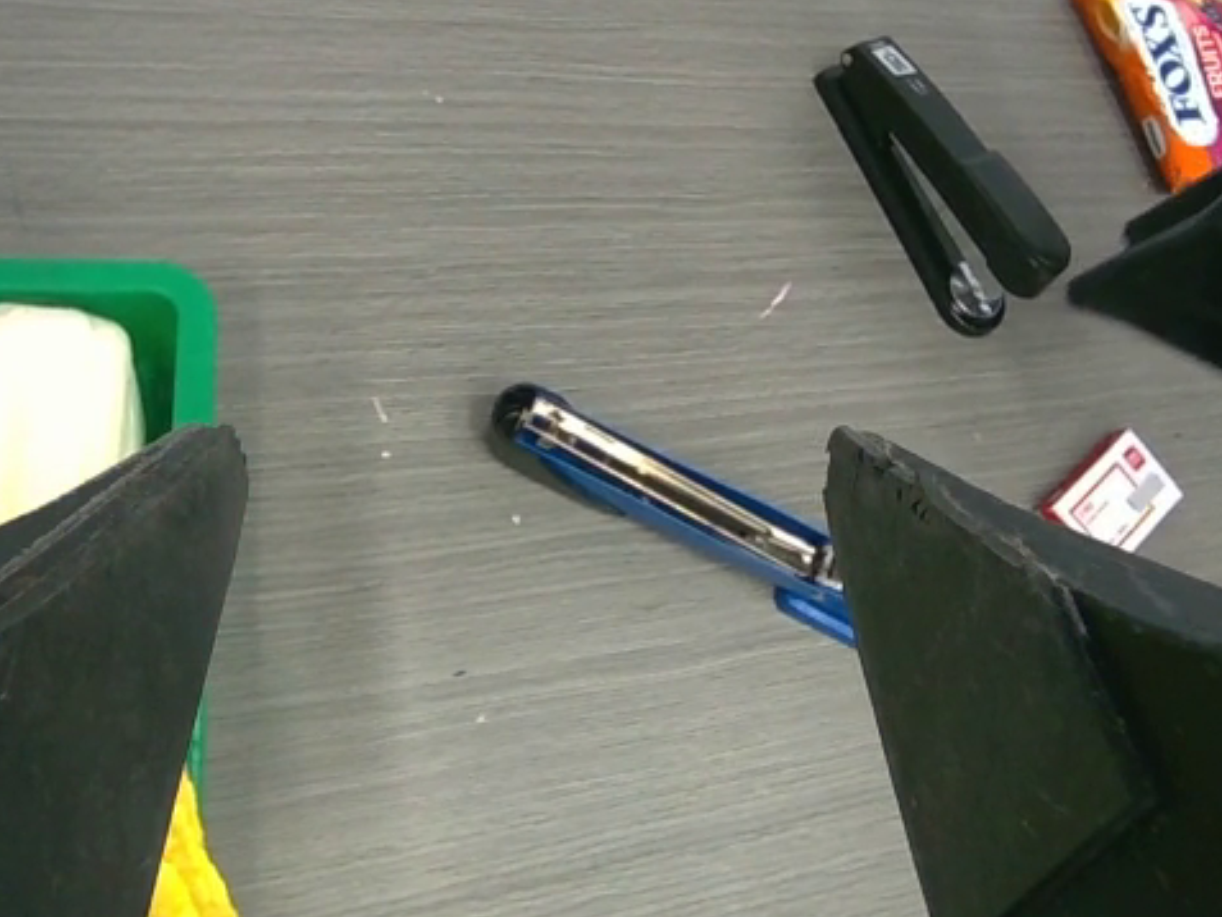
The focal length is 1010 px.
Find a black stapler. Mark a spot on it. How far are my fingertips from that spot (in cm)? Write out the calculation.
Where the fingertips would meet: pixel (530, 449), depth ~ 14.9 cm
Black stapler: pixel (936, 180), depth ~ 46.3 cm
Forward = object depth - fingertip depth = 46.3 - 14.9 = 31.4 cm
Right of the fingertips ~ 18.0 cm
Down from the fingertips ~ -8.5 cm
Straight-line distance = sqrt(forward**2 + right**2 + down**2) = sqrt(31.4**2 + 18.0**2 + (-8.5)**2) = 37.2 cm
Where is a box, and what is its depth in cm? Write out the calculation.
Pixel: (1115, 493)
Opposite edges: (1080, 464), (1149, 533)
Size in pixels = sqrt((1149 - 1080)**2 + (533 - 464)**2) = 98 px
Actual size ~ 4.4 cm
Distance from the camera = focal length * actual size / size in pixels = 1010 * 4.4 / 98 = 45.3 cm
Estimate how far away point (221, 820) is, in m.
0.323
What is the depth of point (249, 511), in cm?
36.0
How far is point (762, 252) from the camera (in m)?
0.463
